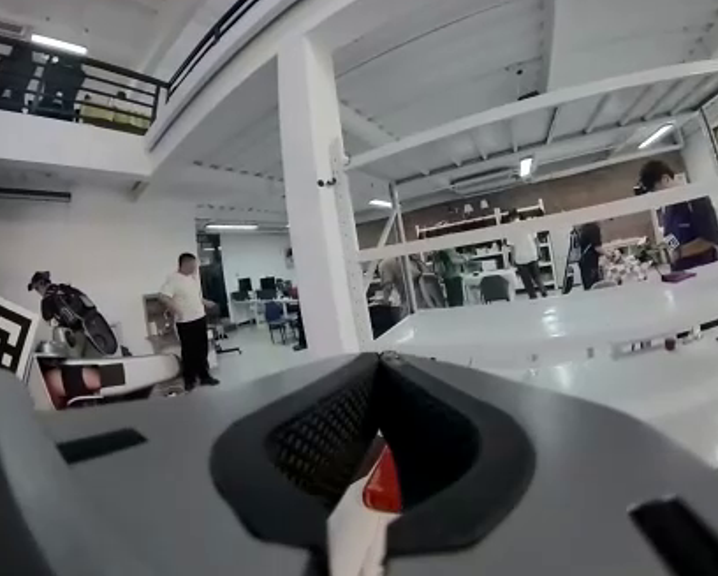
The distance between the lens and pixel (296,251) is 1.22 m.
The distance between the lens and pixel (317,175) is 1.09 m.
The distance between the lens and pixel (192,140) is 1.95 m.
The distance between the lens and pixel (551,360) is 1.31 m.
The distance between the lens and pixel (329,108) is 1.17 m.
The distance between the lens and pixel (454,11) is 1.06 m.
